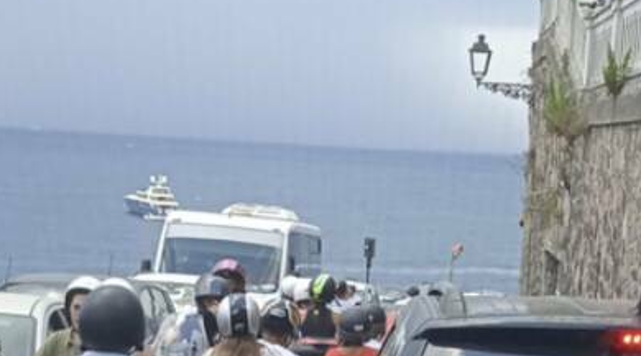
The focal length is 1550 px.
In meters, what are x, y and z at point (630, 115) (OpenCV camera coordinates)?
(3.09, -0.62, 15.71)

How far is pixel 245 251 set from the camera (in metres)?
24.0

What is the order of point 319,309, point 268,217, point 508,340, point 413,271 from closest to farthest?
point 508,340, point 319,309, point 268,217, point 413,271

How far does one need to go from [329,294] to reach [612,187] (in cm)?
470

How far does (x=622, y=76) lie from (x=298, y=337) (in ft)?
16.1

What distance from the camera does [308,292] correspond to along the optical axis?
15.0 metres

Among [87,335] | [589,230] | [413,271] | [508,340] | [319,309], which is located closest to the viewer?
[508,340]

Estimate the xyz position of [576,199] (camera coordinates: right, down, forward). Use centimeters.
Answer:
(329, 28, 2020)

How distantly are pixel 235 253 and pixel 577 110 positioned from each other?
6.56 meters

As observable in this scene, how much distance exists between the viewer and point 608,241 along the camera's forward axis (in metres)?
17.1

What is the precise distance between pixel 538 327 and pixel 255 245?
777 inches

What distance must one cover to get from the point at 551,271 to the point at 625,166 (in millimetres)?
6582

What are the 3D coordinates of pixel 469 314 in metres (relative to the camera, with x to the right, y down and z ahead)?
(0.46, 0.42, 4.78)

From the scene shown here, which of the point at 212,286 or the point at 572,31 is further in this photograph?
the point at 572,31

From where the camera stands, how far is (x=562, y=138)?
70.4 feet

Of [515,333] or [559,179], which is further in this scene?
[559,179]

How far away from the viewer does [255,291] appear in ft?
75.1

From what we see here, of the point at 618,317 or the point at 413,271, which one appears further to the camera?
the point at 413,271

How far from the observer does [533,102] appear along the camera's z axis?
92.3ft

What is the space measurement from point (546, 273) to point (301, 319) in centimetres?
849

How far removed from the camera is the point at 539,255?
79.3ft

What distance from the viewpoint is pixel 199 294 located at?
1078 cm

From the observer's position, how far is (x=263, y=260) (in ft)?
79.0
